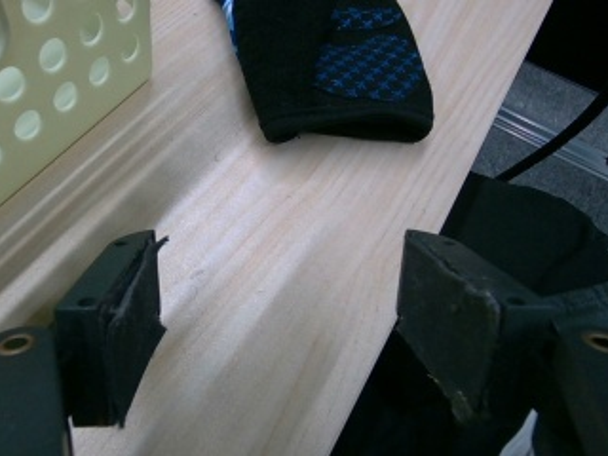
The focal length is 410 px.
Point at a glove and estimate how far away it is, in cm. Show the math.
Location: (325, 52)
Edge pixels: (242, 71), (422, 71)
Size in pixels = 422 - 242 = 180 px
True size ≈ 7.4 cm
Distance = focal length · true size / size in pixels = 410 · 7.4 / 180 = 16.9 cm
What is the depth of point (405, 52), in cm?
17.3
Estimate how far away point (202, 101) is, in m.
0.167
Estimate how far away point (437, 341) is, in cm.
8.3
